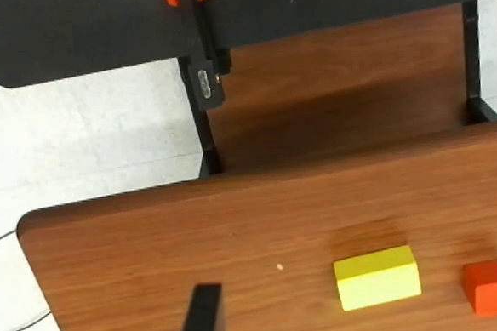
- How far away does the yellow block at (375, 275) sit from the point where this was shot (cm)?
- I'd say 46.8 centimetres.
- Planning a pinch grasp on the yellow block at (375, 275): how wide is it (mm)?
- Roughly 38 millimetres.
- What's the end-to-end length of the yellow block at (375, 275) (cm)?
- Estimated 6.0 centimetres.
